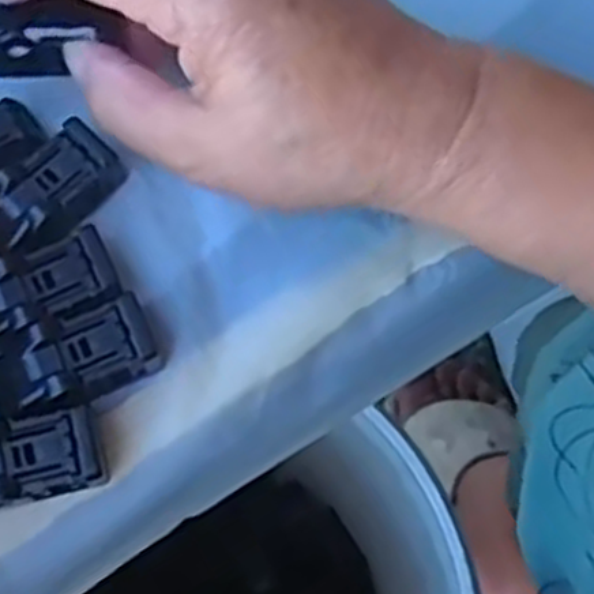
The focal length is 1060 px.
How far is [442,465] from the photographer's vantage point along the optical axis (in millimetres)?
725

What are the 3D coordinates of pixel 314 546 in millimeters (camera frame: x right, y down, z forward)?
(11, 166, 720)

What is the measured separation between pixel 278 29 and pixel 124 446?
0.421ft

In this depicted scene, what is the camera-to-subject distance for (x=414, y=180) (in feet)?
0.930

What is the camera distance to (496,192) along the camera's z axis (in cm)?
28.3

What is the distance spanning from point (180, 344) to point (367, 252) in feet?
0.209

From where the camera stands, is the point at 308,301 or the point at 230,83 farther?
the point at 308,301

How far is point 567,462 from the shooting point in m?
0.419

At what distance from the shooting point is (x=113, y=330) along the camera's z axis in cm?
30.2

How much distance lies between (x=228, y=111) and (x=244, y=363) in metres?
0.080

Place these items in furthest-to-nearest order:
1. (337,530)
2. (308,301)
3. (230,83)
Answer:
(337,530) → (308,301) → (230,83)

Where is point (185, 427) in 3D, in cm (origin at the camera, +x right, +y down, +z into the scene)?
(-3.2, 3.7, 30.8)

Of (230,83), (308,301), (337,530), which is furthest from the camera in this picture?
(337,530)

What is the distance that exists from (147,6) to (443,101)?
0.268 ft

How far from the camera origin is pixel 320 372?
32.6cm

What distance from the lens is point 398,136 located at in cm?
27.5

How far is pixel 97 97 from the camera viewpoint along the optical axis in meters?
0.295

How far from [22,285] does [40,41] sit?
72 mm

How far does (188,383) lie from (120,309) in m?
0.030

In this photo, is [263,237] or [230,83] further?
[263,237]

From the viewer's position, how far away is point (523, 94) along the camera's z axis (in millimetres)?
286

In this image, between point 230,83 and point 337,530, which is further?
point 337,530

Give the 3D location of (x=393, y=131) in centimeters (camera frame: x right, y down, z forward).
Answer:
(2.5, -4.3, 27.4)
